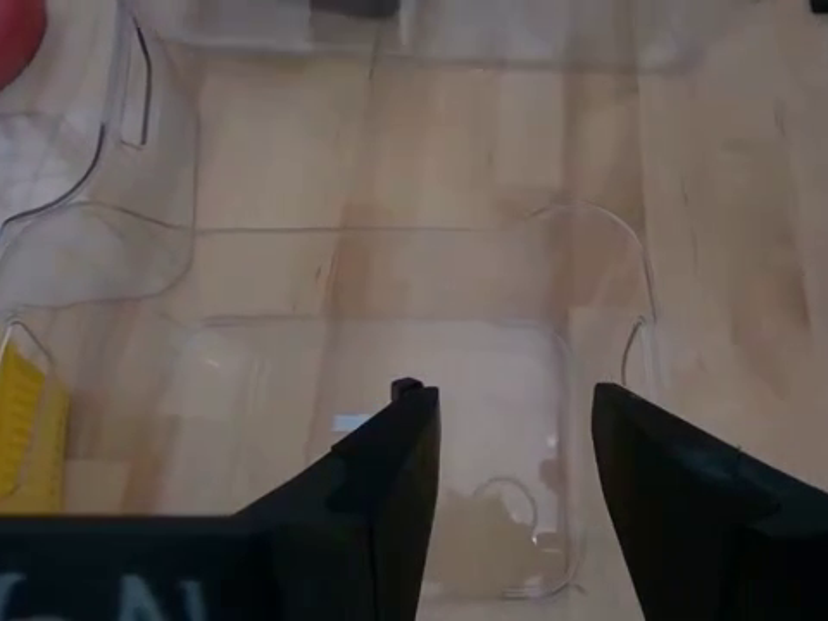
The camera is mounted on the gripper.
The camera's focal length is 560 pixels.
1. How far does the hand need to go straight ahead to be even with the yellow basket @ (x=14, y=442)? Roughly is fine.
Around 13 cm
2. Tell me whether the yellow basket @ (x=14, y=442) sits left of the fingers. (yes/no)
Yes
